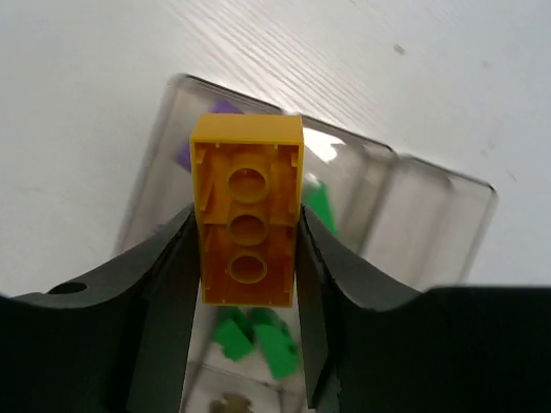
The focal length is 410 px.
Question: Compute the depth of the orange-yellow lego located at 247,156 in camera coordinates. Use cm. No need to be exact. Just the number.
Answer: 12

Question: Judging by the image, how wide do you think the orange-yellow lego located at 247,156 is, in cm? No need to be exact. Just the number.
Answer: 3

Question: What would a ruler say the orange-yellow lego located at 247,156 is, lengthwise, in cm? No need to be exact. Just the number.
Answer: 7

